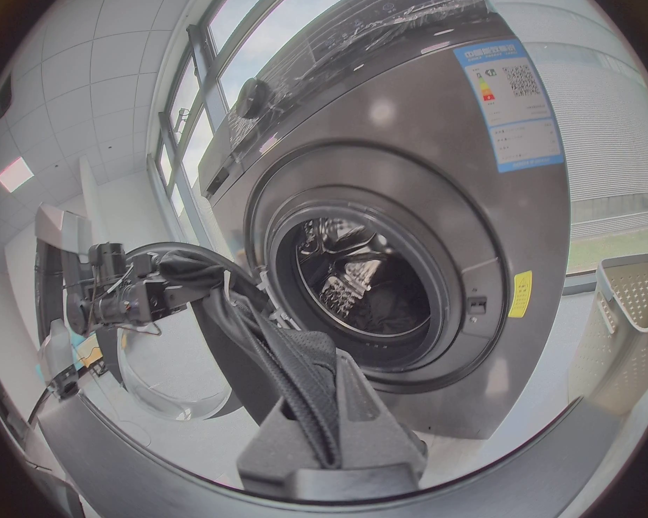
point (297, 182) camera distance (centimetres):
22.8
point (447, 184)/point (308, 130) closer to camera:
point (447, 184)
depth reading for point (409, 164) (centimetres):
14.3
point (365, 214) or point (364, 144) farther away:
point (365, 214)
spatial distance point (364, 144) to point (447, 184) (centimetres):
8.6
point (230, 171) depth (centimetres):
28.2
